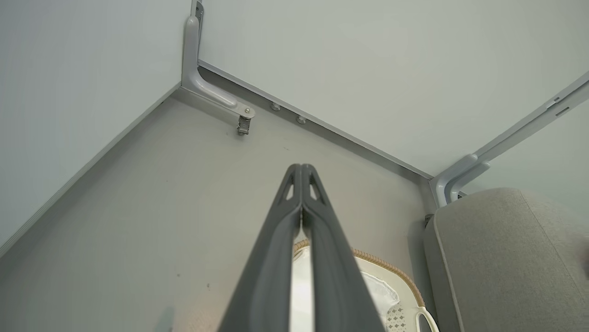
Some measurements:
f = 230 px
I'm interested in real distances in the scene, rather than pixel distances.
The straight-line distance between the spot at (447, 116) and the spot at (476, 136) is 13cm.
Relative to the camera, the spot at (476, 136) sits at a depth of 68cm.
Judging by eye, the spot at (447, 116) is 65cm from the camera.
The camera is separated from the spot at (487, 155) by 72cm.
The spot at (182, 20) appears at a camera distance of 43cm.
